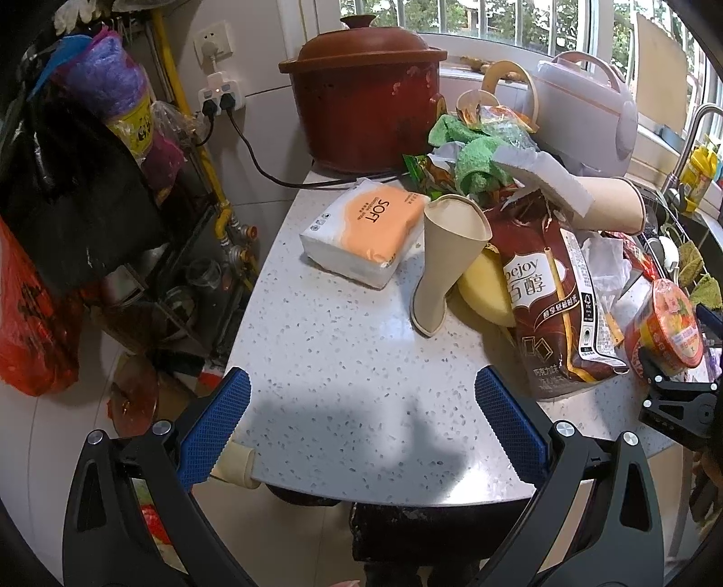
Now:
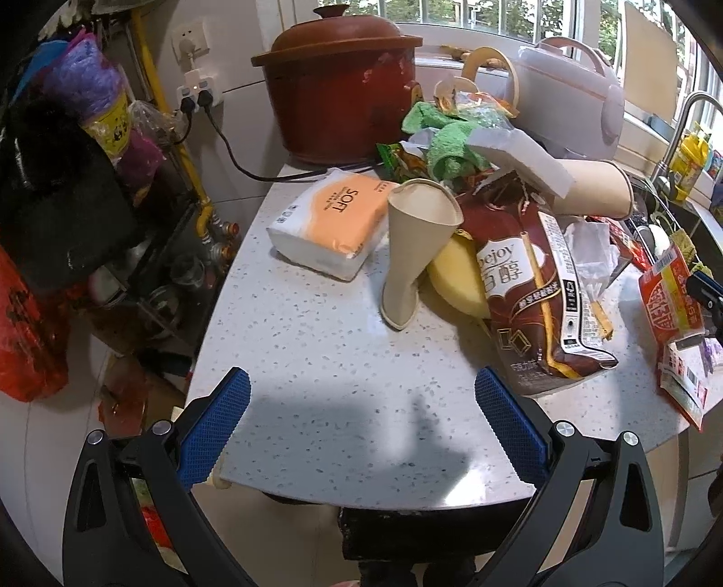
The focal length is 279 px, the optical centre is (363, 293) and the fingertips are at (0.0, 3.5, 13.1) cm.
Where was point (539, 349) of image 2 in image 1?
[560, 356]
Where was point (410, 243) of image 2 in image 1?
[444, 256]
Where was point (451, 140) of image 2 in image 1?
[477, 155]
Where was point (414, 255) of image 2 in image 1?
[448, 267]
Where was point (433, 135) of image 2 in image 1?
[459, 150]
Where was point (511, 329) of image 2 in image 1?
[535, 337]
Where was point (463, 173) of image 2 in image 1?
[488, 188]
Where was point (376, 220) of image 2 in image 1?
[407, 231]
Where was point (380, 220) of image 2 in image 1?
[410, 231]
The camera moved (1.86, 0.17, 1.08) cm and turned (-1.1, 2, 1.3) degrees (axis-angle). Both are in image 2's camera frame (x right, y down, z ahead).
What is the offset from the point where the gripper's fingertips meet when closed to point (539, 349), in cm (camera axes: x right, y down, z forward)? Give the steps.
Same point in image 1: (560, 356)
Lens distortion: too large to triangulate
Estimated depth ≈ 13.1 cm
Right of the camera ≈ 9.8 cm
Down from the camera ≈ 3.1 cm
Offset = (right, down, depth) − fingertips = (9.8, 3.1, 13.1) − (0.0, 3.5, 13.1) = (9.8, -0.4, 0.0) cm
Would the fingertips close on that exact spot? no
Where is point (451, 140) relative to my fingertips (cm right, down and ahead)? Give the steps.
Same point in image 1: (477, 155)
Lens distortion: too large to triangulate
Estimated depth ≈ 22.8 cm
Right of the camera ≈ 8.4 cm
Down from the camera ≈ -14.7 cm
Offset = (right, down, depth) − fingertips = (8.4, -14.7, 22.8) − (0.0, 3.5, 13.1) = (8.4, -18.2, 9.7) cm
Would the fingertips close on that exact spot? no
